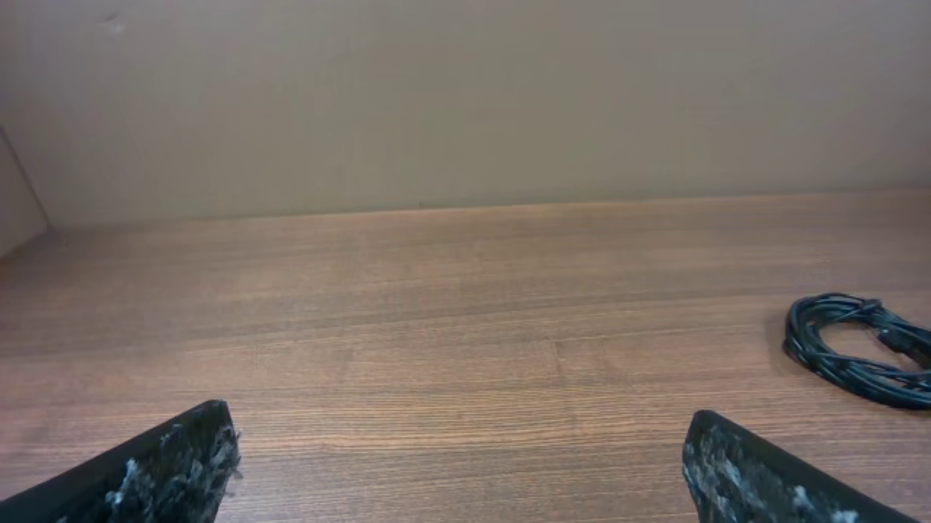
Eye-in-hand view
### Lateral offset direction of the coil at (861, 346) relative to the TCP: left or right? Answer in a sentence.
Relative to the end effector, the coil at (861, 346) falls on the right.

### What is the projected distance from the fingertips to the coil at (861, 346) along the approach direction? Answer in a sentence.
Moving straight along its axis, the tool tip reaches the level of the coil at (861, 346) after 22.5 cm.

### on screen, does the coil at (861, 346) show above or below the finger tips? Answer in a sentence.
In the picture, the coil at (861, 346) is above the finger tips.

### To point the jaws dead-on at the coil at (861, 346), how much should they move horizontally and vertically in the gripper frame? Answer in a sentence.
To center the coil at (861, 346) on the tool axis, the gripper moves 30.6 cm to the right and 14.4 cm down.

